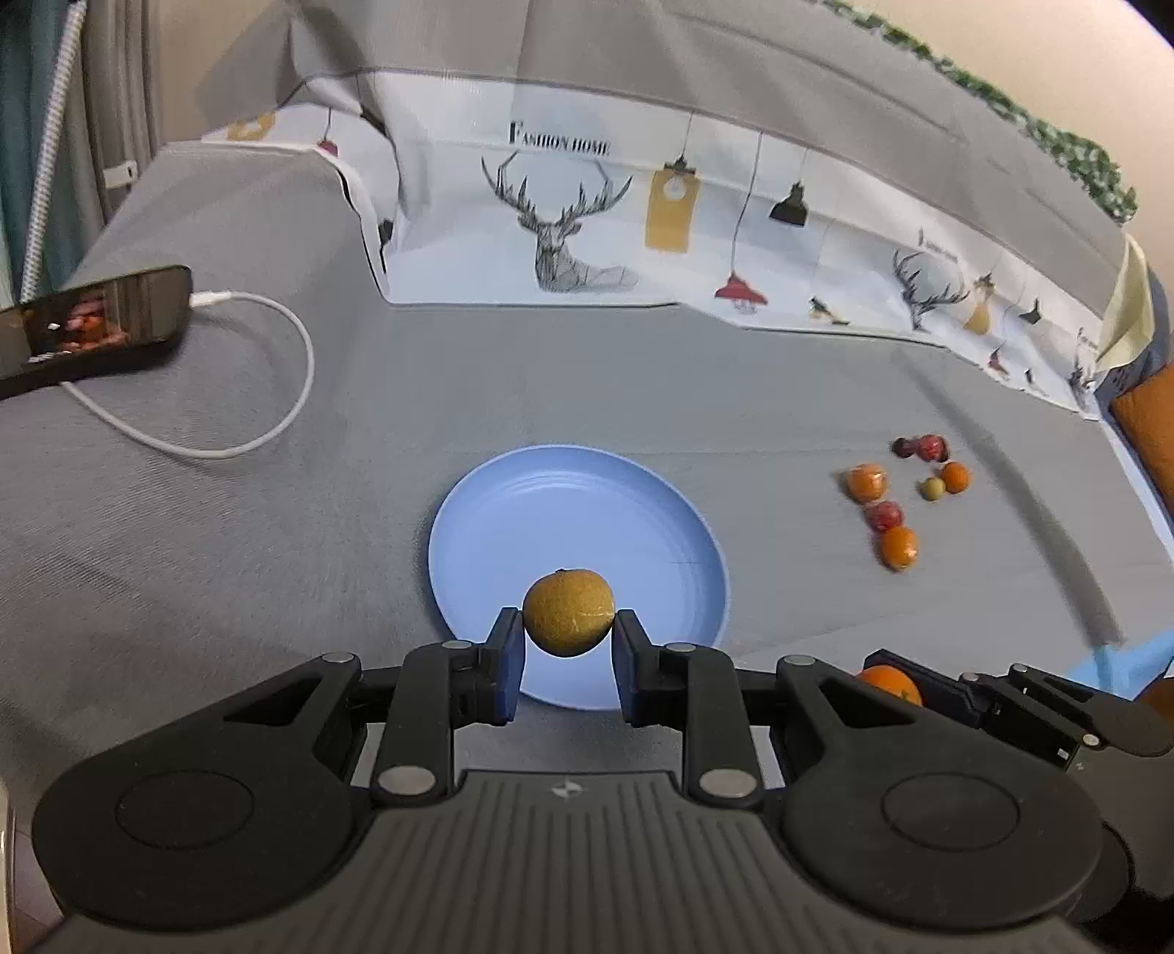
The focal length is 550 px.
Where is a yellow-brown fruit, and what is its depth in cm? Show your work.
Position in the image: (569, 613)
Edge pixels: (523, 613), (615, 613)
Size in pixels = 615 - 523 = 92 px
Physical size ≈ 2.4 cm
Distance from the camera = focal length * physical size / size in pixels = 550 * 2.4 / 92 = 14.3 cm
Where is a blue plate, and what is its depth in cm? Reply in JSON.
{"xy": [513, 514], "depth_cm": 36.9}
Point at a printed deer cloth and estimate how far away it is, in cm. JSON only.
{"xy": [660, 219], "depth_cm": 62.4}
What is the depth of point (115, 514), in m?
0.163
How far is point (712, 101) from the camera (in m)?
0.523
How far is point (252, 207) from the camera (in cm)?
29.5
